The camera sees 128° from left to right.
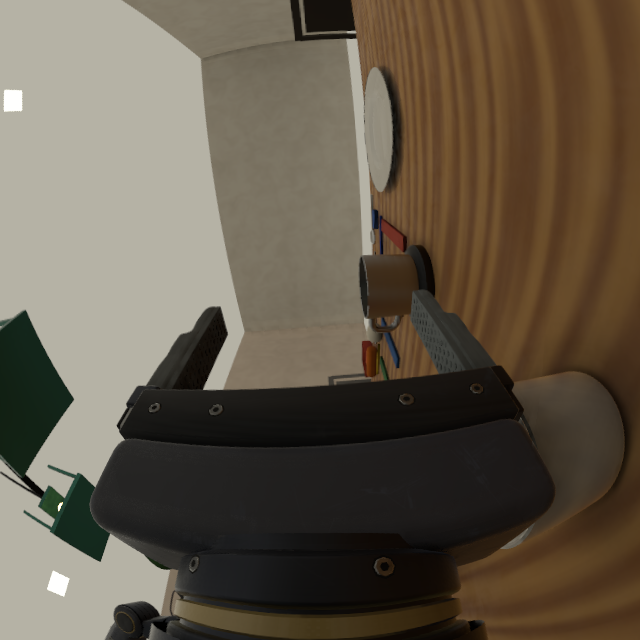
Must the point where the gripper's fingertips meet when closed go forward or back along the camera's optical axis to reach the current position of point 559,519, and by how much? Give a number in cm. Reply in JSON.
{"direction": "back", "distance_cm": 9.1}

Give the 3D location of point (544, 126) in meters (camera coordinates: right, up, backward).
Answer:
(0.140, 0.121, -0.109)

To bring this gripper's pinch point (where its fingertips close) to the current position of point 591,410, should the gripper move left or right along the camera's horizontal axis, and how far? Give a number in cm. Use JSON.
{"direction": "right", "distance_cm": 12.8}

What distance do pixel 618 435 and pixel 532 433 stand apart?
61 mm

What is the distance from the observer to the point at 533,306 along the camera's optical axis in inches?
6.41

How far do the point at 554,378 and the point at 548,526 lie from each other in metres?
0.076

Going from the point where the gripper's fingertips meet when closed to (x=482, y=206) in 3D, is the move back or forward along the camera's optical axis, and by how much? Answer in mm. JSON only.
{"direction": "forward", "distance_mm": 49}

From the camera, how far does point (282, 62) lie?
425.1 cm

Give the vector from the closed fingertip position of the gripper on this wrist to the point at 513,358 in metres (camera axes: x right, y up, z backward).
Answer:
(0.157, -0.035, -0.028)

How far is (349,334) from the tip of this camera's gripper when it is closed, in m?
6.880

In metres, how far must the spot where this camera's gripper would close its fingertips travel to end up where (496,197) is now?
0.177

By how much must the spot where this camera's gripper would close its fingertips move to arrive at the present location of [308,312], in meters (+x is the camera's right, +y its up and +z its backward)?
(-0.290, 0.186, -7.091)

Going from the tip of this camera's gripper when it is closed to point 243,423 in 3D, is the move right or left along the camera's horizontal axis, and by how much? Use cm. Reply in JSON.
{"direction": "left", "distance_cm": 1.7}

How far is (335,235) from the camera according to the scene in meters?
6.274

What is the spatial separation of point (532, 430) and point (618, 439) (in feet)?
0.200

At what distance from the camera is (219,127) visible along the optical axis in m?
4.951

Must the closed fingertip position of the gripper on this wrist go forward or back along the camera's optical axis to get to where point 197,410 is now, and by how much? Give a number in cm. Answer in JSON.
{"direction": "back", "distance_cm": 9.3}

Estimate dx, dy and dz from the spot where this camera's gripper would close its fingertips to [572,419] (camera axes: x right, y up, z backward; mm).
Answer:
(112, -48, 79)

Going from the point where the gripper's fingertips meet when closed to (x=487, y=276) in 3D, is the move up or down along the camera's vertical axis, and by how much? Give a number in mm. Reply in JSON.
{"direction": "up", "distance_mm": 35}

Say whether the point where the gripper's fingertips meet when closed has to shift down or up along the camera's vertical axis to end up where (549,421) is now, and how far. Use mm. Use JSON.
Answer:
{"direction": "down", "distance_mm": 46}
